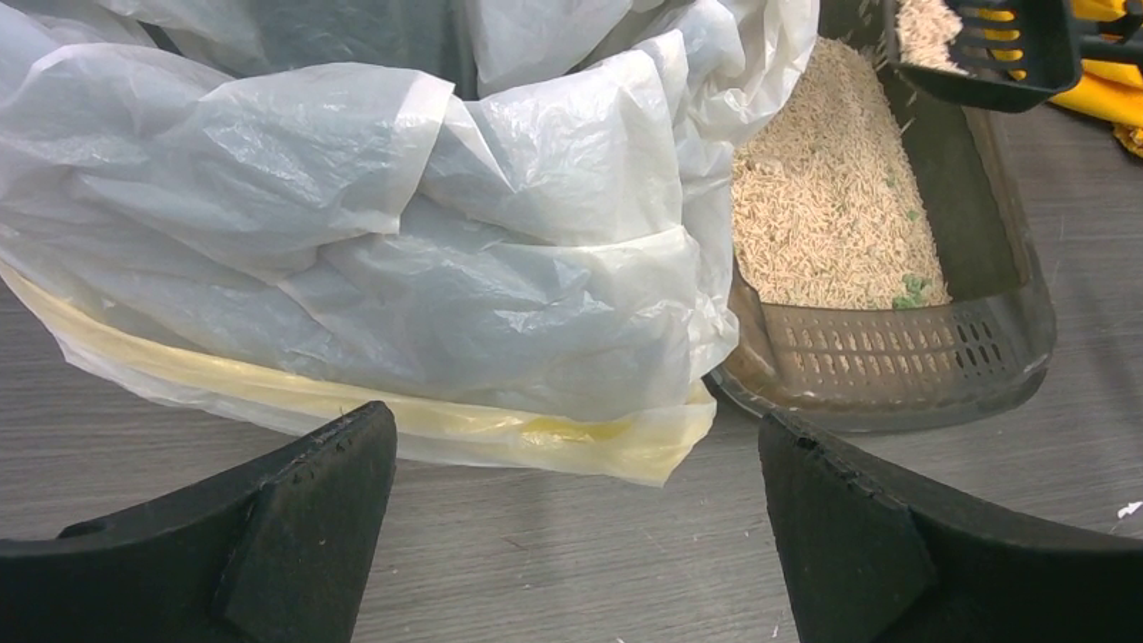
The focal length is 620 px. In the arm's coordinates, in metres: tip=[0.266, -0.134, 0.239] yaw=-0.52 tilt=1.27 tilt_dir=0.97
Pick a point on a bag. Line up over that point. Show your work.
Bag: pixel (327, 227)
Where the gripper would land: (546, 454)
Error right in the picture ≈ -0.058 m
Error up in the picture ≈ 0.031 m
Picture right, in the arm's axes = (cos(yaw), sin(yaw)) = (cos(-0.52), sin(-0.52)) = (0.868, -0.497)
Picture up, in the arm's axes = (-sin(yaw), cos(yaw)) = (0.497, 0.868)
Move = error right × picture right + error up × picture up = -0.058 × (0.868, -0.497) + 0.031 × (0.497, 0.868) = (-0.035, 0.056) m
New position = tip + move = (0.266, -0.134) + (-0.035, 0.056) = (0.231, -0.078) m
Length of the move = √((-0.035)² + 0.056²) = 0.066 m
Already lined up (within 0.02 m)? 0.066 ≥ 0.02, so no
